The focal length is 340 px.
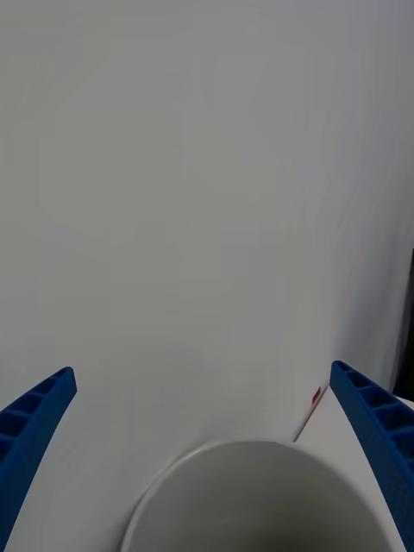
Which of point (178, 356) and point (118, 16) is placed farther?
point (178, 356)

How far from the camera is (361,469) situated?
531mm

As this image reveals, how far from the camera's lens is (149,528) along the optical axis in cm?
28.3

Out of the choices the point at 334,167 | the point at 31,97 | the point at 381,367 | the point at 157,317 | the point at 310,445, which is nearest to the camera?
the point at 31,97

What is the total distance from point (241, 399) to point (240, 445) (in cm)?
7.3

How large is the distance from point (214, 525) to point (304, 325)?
28.7cm

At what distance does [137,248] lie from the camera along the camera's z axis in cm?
24.4

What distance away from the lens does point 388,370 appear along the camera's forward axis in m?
1.144

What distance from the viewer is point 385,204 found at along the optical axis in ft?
2.436

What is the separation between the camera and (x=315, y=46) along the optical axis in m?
0.393

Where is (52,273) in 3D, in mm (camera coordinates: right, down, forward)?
(-90, -2, 198)

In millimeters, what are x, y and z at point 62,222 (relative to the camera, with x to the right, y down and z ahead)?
(-84, -32, 198)

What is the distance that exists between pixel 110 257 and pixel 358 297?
2.041 feet

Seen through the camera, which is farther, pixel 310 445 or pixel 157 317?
pixel 310 445

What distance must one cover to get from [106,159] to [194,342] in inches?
6.95

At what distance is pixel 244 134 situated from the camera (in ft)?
1.054

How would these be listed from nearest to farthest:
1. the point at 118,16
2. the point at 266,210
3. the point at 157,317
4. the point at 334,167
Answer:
the point at 118,16 → the point at 157,317 → the point at 266,210 → the point at 334,167

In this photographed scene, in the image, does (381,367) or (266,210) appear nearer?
(266,210)

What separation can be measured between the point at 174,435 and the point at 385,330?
870 millimetres

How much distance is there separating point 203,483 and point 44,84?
353 millimetres

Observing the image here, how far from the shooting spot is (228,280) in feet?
1.117

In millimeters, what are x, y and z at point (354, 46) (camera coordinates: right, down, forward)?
(208, -326, 471)

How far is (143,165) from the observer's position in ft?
0.777
